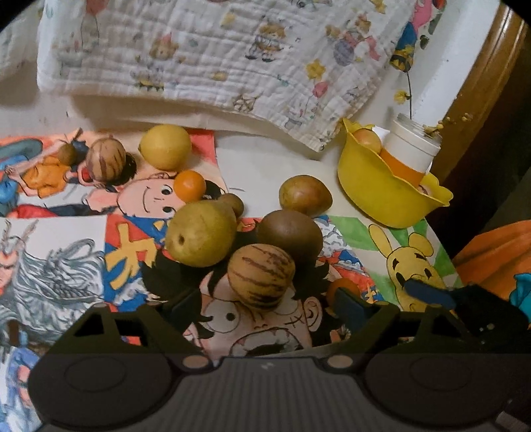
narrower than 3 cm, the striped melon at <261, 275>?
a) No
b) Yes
a) No
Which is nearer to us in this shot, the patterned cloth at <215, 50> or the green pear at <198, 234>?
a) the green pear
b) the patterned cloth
a) the green pear
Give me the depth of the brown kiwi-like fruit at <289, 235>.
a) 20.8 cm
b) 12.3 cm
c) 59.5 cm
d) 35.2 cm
a) 20.8 cm
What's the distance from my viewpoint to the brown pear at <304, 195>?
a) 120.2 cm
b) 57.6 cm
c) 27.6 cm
c) 27.6 cm
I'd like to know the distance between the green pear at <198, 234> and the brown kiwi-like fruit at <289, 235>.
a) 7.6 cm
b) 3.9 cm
a) 7.6 cm
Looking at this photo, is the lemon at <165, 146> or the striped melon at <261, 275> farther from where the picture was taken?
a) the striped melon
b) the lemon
b) the lemon
